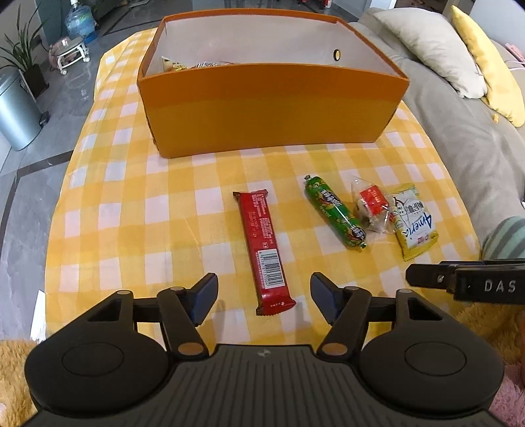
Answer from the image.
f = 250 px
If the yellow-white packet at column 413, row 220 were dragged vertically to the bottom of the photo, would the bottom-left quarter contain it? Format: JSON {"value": "no"}
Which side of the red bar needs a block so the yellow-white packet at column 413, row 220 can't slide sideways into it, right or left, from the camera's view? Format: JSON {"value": "right"}
